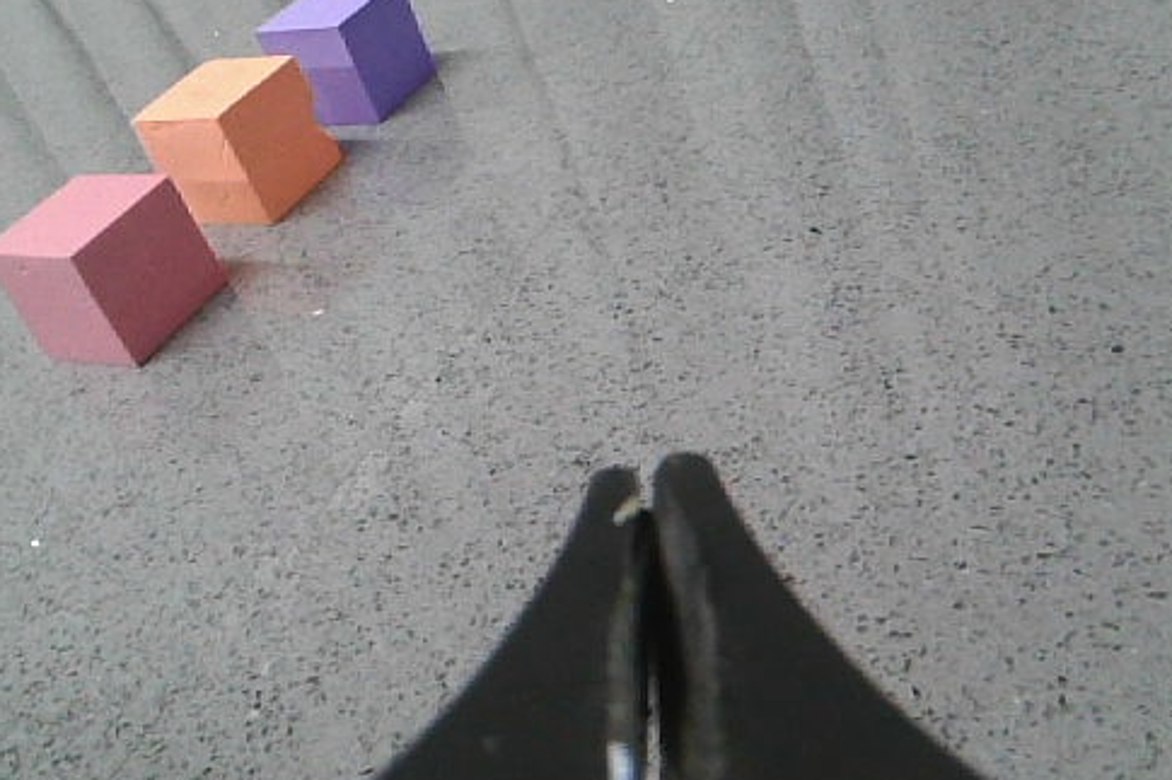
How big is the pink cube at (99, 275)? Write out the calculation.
Real span ≈ 8.0 cm
Edge pixels: (28, 322), (190, 216)
Span in the image = √((190 - 28)² + (322 - 216)²) = 194 px
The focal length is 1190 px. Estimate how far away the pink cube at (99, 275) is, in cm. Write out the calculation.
Distance from the camera = focal length · real span / span in the image = 1190 · 8.0 / 194 = 49.1 cm
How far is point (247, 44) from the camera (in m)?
0.801
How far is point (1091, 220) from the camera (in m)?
0.415
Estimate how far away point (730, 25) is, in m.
0.627
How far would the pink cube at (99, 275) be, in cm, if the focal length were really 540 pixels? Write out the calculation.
Distance from the camera = focal length · real span / span in the image = 540 · 8.0 / 194 = 22.3 cm
